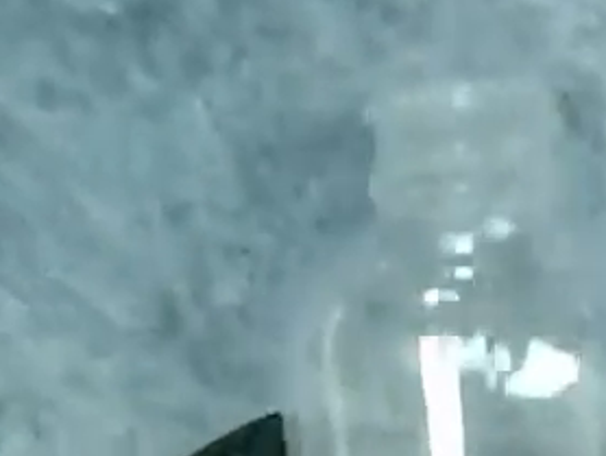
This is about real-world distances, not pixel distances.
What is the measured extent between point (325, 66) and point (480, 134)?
0.02 m

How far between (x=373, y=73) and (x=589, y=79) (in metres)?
0.03

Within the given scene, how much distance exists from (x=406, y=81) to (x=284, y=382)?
42 millimetres

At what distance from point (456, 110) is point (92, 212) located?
46mm

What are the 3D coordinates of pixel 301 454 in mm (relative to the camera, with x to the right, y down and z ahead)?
(0, 30, 127)

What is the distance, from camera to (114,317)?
127 millimetres

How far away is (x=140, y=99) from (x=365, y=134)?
2.6 cm

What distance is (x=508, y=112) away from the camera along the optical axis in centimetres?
11.5

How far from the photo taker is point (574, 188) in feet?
0.39

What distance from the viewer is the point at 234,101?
0.12 meters

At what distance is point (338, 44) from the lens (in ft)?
0.37

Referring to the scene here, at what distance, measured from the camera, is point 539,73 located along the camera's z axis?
0.11 m

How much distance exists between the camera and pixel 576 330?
12.0cm

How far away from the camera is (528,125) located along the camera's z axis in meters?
0.12

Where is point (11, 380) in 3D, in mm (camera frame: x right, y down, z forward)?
(-38, 20, 131)

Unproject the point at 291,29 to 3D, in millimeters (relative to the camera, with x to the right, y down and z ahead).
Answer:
(-1, -23, 113)

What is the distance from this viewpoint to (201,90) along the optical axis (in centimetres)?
11.7
